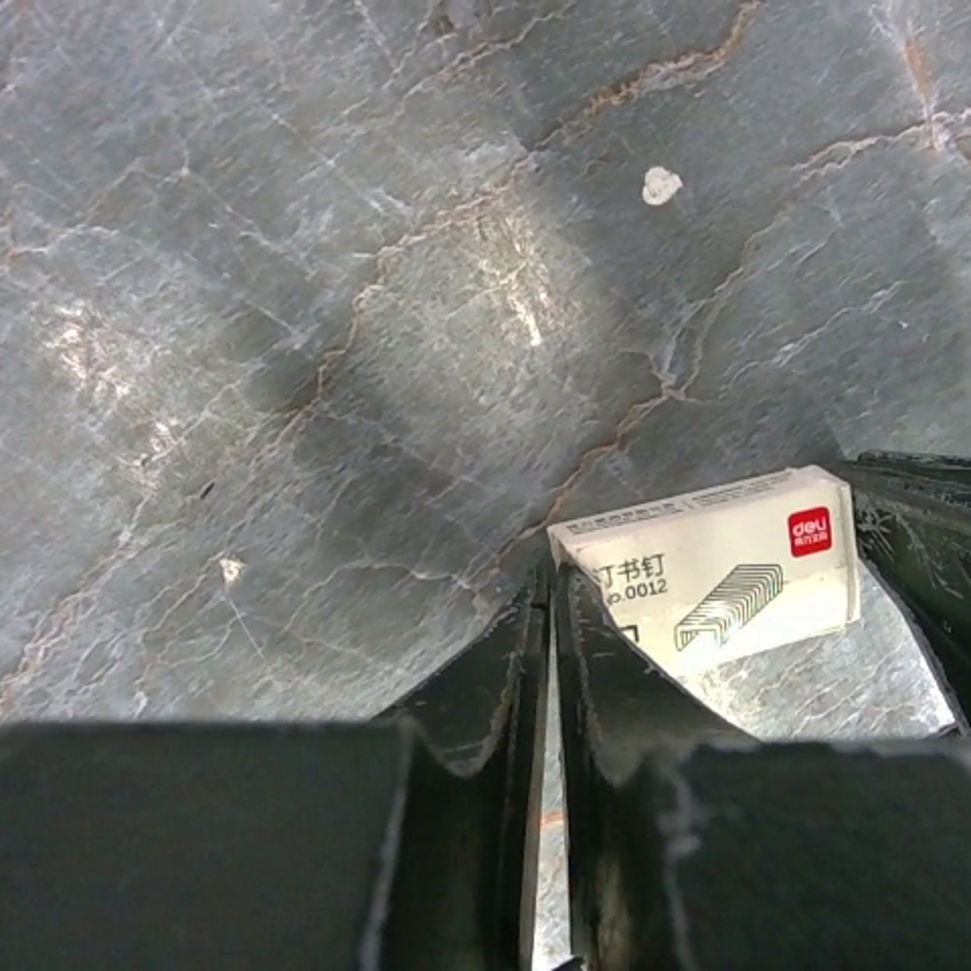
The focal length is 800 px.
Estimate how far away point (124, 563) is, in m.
0.130
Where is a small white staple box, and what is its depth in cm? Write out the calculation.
Position in the image: (717, 575)
Endpoints: (694, 492), (733, 657)
Apparent size = √((733 − 694)² + (657 − 492)²) = 170 px
Physical size ≈ 3.2 cm
Depth = focal length × physical size / apparent size = 800 × 3.2 / 170 = 15.1 cm
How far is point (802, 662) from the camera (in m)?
0.178
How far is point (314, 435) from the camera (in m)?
0.132
